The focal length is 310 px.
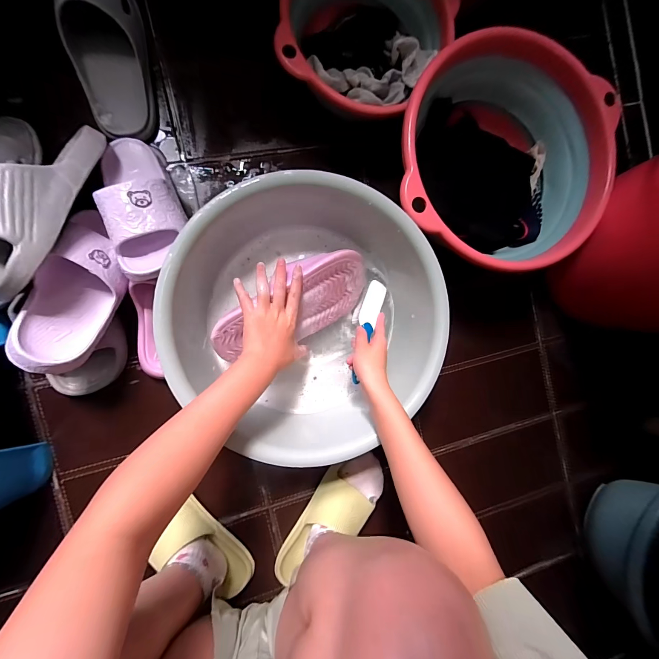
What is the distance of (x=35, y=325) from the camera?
1.256ft

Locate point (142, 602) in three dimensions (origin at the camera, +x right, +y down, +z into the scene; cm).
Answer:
(-19.0, 27.6, 31.3)

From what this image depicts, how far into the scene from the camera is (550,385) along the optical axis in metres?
0.649

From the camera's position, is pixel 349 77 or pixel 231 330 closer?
pixel 231 330

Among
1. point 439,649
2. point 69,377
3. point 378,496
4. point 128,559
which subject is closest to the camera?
point 439,649

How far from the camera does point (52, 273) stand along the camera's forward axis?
408 millimetres

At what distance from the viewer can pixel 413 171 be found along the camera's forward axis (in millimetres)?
443

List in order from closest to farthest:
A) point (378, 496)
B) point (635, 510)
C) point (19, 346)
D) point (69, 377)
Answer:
point (19, 346) < point (69, 377) < point (378, 496) < point (635, 510)

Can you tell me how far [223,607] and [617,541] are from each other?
730 millimetres

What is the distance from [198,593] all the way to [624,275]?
2.651 feet

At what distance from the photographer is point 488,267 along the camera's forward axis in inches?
18.52

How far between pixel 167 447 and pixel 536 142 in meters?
0.764

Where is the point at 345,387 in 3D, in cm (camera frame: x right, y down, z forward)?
(2.8, 10.3, 54.9)

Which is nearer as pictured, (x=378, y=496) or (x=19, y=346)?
(x=19, y=346)

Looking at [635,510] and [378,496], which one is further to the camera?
[635,510]

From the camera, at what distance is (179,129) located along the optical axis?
0.517 m

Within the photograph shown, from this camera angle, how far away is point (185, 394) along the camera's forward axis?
0.393m

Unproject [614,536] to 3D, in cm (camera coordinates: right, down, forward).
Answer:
(56.1, 40.7, 61.6)

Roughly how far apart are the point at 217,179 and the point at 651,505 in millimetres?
997

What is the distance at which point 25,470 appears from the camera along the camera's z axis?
44.5 cm

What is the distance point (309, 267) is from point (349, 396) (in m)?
0.234

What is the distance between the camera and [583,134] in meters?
0.525

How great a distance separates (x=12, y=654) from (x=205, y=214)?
0.385 m
